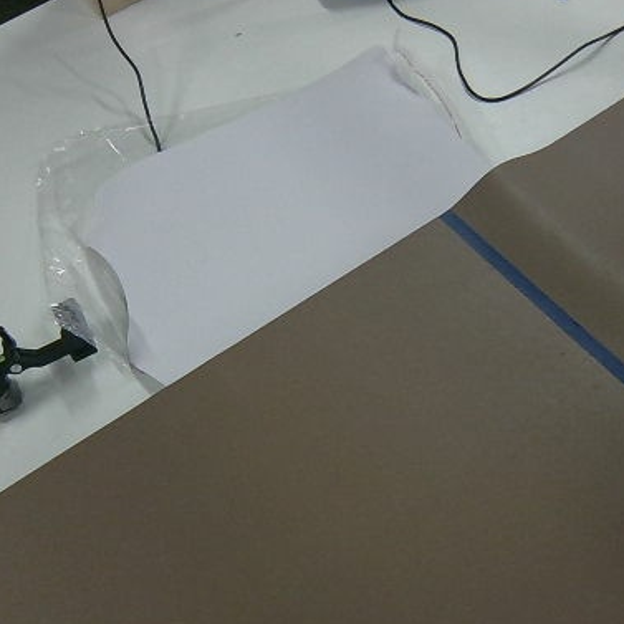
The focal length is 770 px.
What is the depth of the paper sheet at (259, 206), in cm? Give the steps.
True size ≈ 33.6 cm
Endpoints: (124, 291), (429, 101)
Size in the image = √((429 − 124)² + (291 − 101)²) = 359 px
Depth = focal length × true size / size in the image = 770 × 33.6 / 359 = 72.1 cm
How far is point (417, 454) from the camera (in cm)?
45.1
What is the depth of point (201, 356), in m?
0.624
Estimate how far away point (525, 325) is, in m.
0.488
